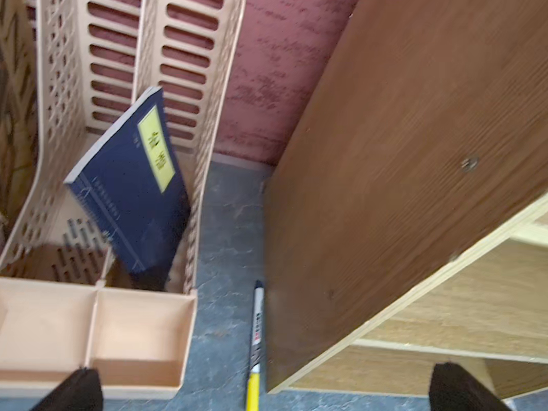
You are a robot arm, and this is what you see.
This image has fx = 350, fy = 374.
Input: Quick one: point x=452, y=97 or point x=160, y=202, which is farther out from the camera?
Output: Point x=160, y=202
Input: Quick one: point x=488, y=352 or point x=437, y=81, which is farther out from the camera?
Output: Point x=488, y=352
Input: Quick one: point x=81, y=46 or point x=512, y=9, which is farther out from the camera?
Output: Point x=81, y=46
